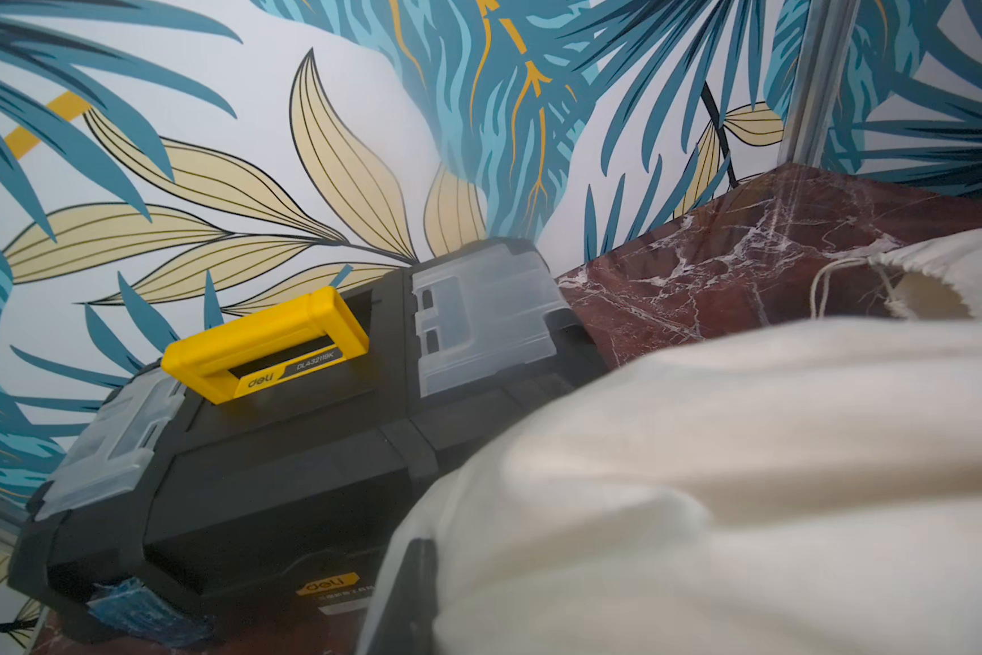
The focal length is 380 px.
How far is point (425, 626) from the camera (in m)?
0.065
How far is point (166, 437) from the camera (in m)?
0.267
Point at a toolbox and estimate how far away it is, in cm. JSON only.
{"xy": [215, 517], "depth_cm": 22.2}
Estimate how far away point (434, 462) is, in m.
0.202
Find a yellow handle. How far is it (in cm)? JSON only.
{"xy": [203, 359], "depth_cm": 24.6}
